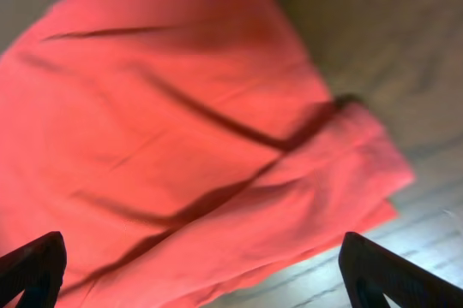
How far are the tips of the gripper jaws from the red fabric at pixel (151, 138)?
(a) 175 mm
(b) 35 mm
(c) 60 mm
(d) 102 mm

(a) 175 mm

